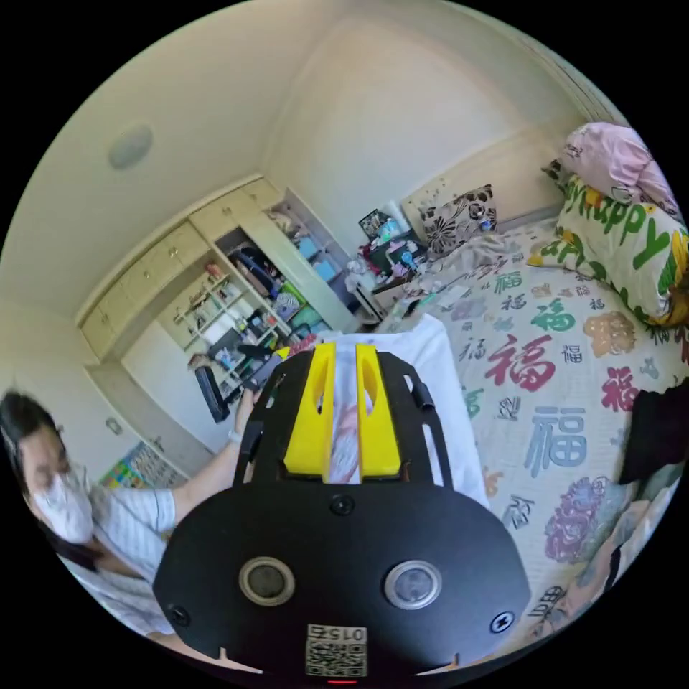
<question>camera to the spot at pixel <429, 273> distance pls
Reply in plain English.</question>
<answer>3.8 ft or so.</answer>
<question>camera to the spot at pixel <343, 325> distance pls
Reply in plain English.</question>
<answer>8.8 ft or so.</answer>
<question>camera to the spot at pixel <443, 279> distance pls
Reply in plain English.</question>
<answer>3.6 ft or so.</answer>
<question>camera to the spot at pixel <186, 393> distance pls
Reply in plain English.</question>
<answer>6.8 ft or so.</answer>
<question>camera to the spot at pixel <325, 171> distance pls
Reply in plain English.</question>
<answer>5.6 ft or so.</answer>
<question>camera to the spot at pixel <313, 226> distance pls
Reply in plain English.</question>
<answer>8.0 ft or so.</answer>
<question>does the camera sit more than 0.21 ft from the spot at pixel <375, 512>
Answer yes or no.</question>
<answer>no</answer>
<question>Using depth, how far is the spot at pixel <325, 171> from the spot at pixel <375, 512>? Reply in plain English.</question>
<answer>Around 8.5 ft, point to point.</answer>
